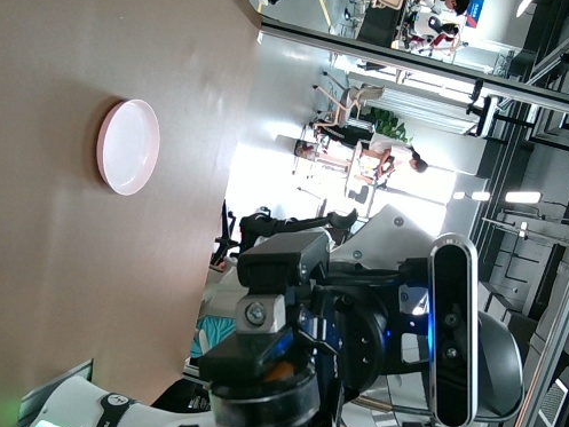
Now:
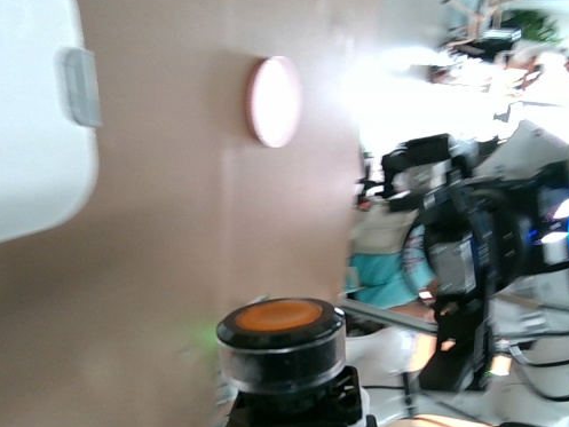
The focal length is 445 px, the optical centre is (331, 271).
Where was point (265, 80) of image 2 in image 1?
[119, 122]
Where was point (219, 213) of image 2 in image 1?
[40, 261]
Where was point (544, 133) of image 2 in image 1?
[405, 222]
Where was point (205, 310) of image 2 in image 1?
[3, 379]
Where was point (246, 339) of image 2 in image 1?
moved
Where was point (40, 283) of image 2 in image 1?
out of view
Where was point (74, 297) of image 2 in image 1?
out of view
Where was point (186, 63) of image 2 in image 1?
[17, 83]
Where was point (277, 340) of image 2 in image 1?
moved
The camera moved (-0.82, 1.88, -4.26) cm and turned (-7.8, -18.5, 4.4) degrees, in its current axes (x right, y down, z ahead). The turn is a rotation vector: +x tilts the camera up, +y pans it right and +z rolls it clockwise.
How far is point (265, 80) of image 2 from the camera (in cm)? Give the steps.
Same point in image 1: (119, 122)
Lens distortion: small
Corrected for the turn = (119, 122) rotated by (7.8, 18.5, -4.4) degrees = (258, 80)
Shift in x = 258 - 265 = -7 px, too small to triangulate
Depth by eye: about 90.1 cm
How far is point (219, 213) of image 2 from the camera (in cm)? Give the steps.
Same point in image 1: (40, 261)
Lens distortion: small
Corrected for the turn = (40, 261) rotated by (7.8, 18.5, -4.4) degrees = (211, 219)
Shift in x = 211 - 219 = -8 px, too small to triangulate
Depth by eye: about 87.9 cm
